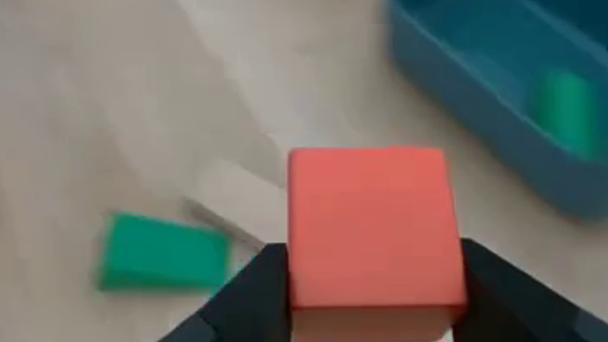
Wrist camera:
What's the camera's distance to pixel column 309, row 17? I need it in cm.
=> 36.4 centimeters
What's the camera's distance to the red-orange wooden cube located at column 374, row 247? I need it in cm.
=> 9.5 centimeters
What's the camera's distance to pixel column 388, row 166? I need it in cm.
=> 10.2 centimeters
What's the camera's distance to pixel column 547, row 194? I need it in cm.
=> 28.2 centimeters
